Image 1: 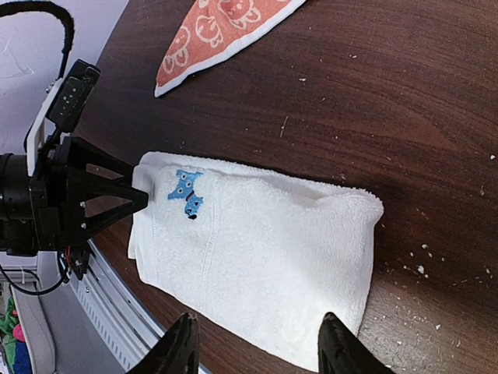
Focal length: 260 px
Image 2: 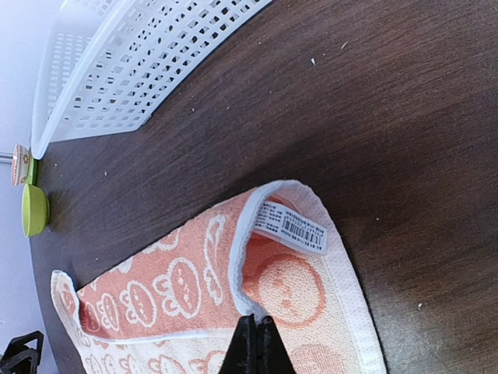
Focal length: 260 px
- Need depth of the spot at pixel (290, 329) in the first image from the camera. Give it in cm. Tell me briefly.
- Roughly 17.2 cm from the viewpoint.
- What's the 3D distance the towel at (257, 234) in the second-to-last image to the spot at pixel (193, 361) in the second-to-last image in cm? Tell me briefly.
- 11.5 cm
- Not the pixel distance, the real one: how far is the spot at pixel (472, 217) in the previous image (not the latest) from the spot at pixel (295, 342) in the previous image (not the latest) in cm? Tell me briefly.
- Somewhere around 15.1 cm.
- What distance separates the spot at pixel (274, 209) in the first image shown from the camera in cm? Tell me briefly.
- 18.5 cm, roughly.
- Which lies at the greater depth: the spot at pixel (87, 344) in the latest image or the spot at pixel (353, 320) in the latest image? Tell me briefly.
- It's the spot at pixel (87, 344) in the latest image.
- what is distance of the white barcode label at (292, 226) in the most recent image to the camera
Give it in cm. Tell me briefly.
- Roughly 11.8 cm.
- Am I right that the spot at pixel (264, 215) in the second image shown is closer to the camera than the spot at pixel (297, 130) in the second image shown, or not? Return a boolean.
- true
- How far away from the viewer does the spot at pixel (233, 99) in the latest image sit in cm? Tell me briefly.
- The spot at pixel (233, 99) in the latest image sits about 19.1 cm away.
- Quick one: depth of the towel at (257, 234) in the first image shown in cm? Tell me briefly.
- 19.3 cm, roughly.
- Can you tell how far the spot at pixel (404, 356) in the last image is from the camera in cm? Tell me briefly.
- Its depth is about 11.3 cm.
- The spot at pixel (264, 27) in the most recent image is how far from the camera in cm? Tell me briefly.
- 18.1 cm.
